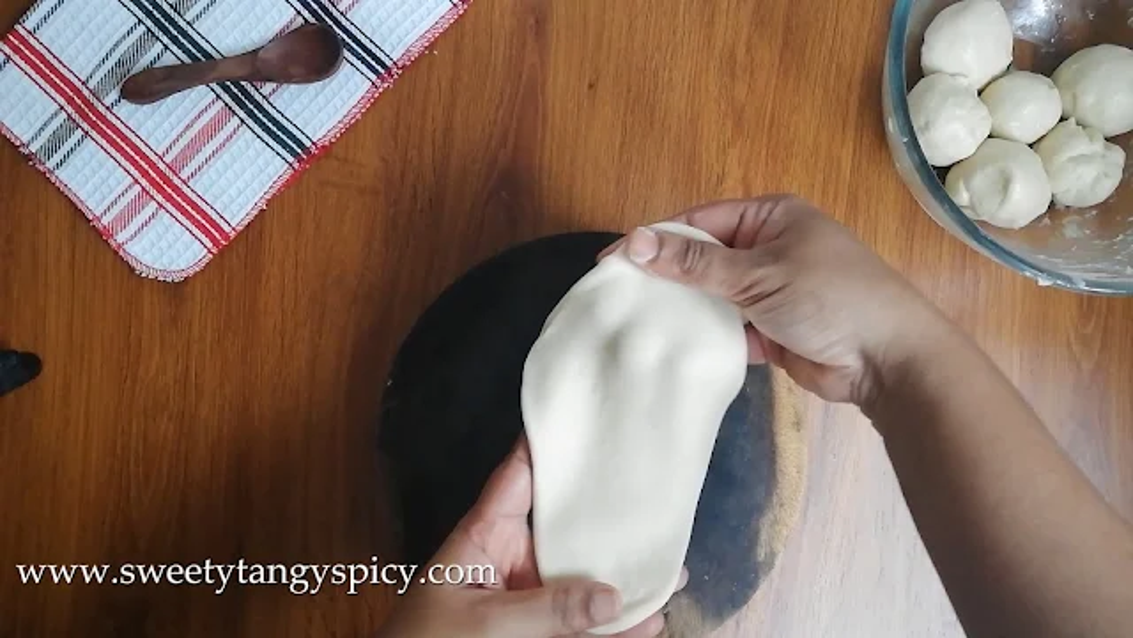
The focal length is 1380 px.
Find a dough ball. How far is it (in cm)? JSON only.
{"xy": [1001, 185], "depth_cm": 72.8}
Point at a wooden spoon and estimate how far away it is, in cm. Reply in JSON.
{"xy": [250, 66], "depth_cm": 73.9}
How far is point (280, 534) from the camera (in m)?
0.73
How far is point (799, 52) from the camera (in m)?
0.77
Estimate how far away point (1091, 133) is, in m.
0.75
